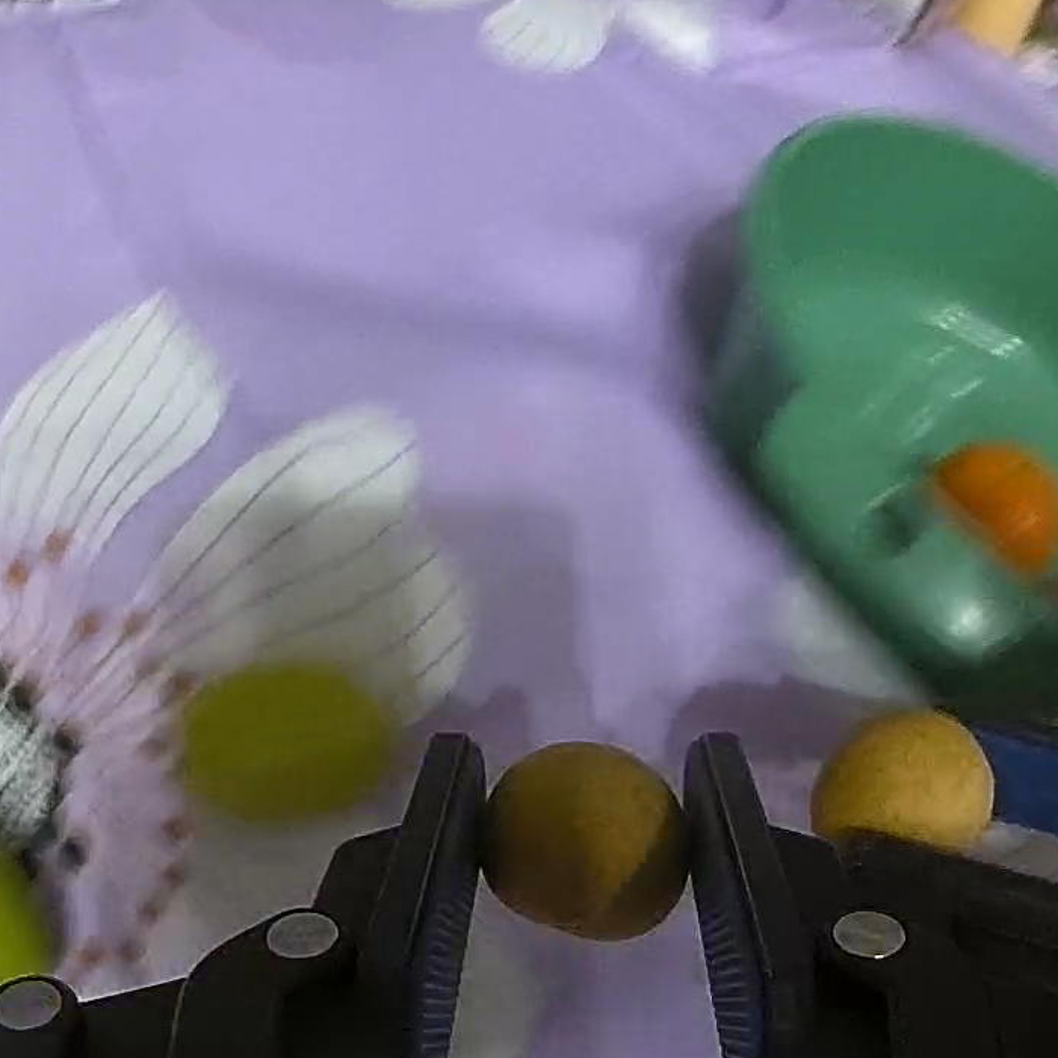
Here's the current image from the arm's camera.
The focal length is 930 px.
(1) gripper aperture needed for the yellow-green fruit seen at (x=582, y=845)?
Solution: About 2.5cm.
